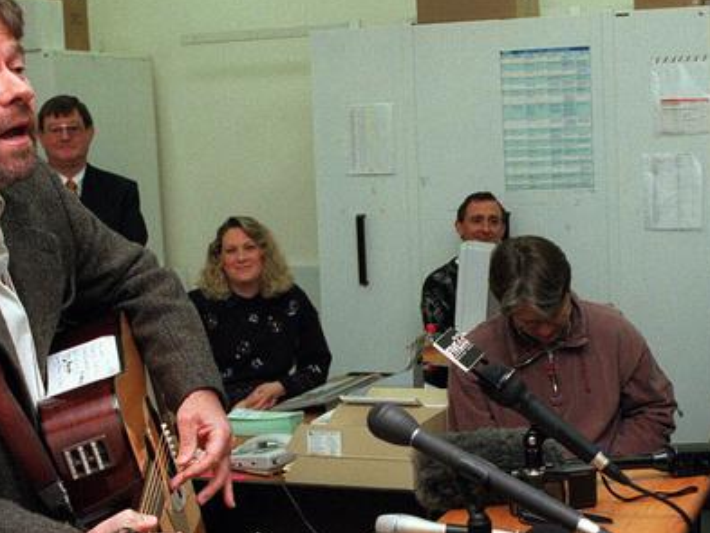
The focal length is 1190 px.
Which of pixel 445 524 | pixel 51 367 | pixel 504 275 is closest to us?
pixel 51 367

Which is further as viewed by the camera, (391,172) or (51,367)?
(391,172)

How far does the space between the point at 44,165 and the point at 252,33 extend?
409 cm

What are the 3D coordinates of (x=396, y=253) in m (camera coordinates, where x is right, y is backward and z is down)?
(0.18, -5.04, -0.05)

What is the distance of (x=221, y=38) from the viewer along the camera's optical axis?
19.3ft

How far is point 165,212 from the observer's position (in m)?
6.19

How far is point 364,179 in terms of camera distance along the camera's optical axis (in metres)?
5.06

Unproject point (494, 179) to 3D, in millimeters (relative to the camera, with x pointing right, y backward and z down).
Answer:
(566, -4847, -353)

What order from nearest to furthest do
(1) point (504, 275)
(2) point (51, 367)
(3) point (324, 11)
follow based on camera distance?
(2) point (51, 367) < (1) point (504, 275) < (3) point (324, 11)

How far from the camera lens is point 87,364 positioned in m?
1.73

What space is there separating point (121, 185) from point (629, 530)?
3.26 meters

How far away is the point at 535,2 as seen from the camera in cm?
497

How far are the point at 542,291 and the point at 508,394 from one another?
882 millimetres

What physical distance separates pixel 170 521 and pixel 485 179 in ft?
10.6

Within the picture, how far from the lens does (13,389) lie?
1.55 meters

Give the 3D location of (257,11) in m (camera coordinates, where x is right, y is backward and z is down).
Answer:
(-0.47, -5.87, -1.24)

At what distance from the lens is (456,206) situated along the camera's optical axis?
4.92m

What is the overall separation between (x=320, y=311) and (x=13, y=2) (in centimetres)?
402

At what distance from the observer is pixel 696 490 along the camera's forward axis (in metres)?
2.47

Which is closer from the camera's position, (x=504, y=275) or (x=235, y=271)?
(x=504, y=275)

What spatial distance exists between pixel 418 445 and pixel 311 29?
12.4 feet

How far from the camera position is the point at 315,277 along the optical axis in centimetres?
581
